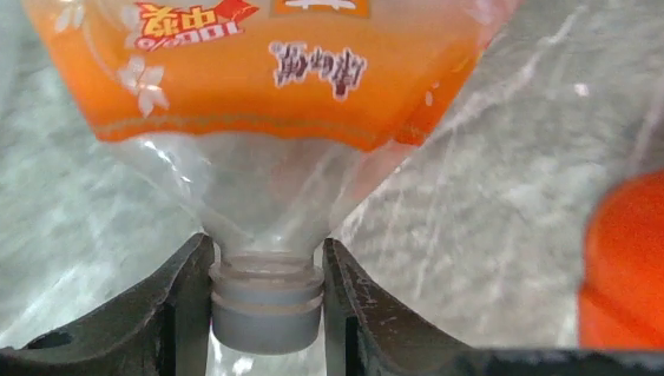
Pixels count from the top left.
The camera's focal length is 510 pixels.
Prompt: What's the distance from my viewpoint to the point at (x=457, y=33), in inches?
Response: ~5.3 in

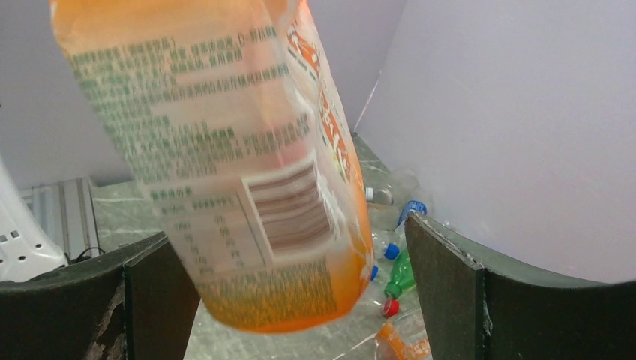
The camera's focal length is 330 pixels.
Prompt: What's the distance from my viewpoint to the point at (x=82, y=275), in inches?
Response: ~2.9 in

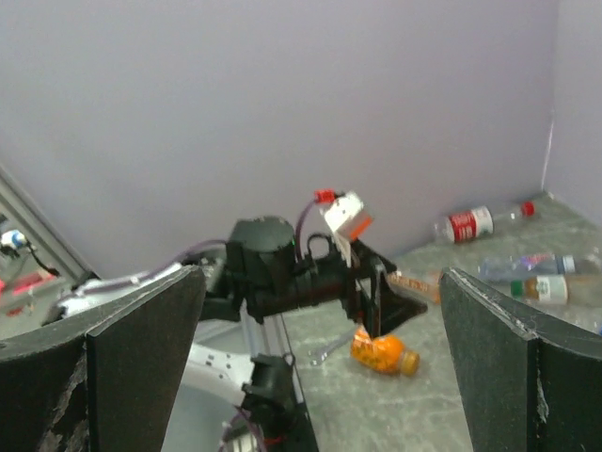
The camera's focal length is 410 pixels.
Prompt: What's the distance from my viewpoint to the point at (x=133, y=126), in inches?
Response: ~27.1 in

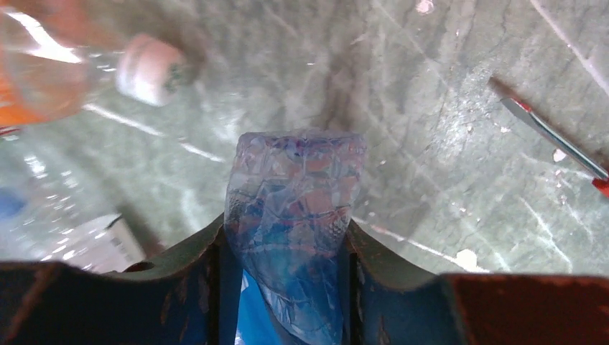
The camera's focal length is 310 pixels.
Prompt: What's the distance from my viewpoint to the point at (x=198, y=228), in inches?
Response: ~9.0 in

